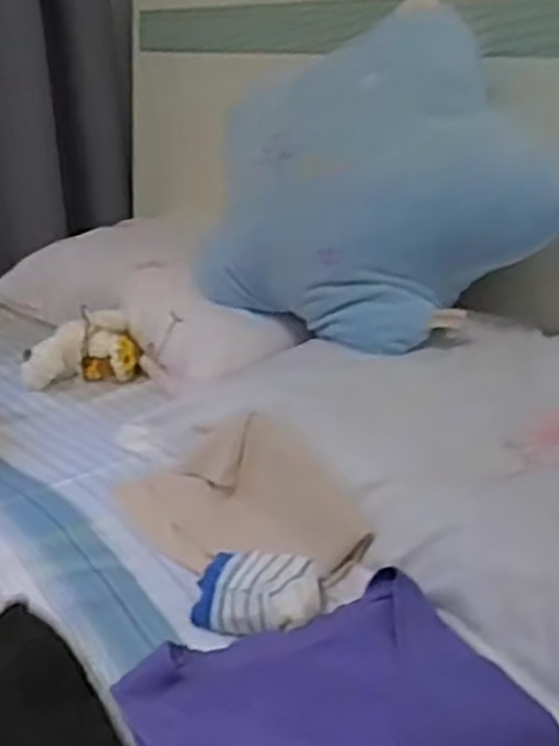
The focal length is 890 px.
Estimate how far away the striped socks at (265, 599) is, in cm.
72.2
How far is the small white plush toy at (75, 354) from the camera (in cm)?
117.0
